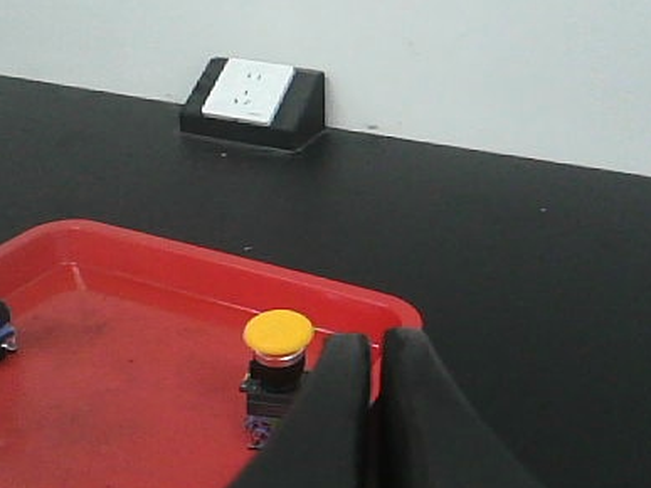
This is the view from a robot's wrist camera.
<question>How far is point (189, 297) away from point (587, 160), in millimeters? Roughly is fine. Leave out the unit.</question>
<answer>470</answer>
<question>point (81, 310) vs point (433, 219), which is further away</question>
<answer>point (433, 219)</answer>
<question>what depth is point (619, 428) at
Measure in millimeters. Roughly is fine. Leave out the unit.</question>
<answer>516</answer>
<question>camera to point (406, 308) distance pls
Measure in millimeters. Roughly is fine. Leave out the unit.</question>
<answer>572</answer>
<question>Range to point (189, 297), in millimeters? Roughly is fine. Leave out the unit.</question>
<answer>642</answer>
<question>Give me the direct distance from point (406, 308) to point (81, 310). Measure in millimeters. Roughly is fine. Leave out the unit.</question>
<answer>239</answer>
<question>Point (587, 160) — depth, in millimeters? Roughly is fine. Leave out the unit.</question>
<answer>880</answer>
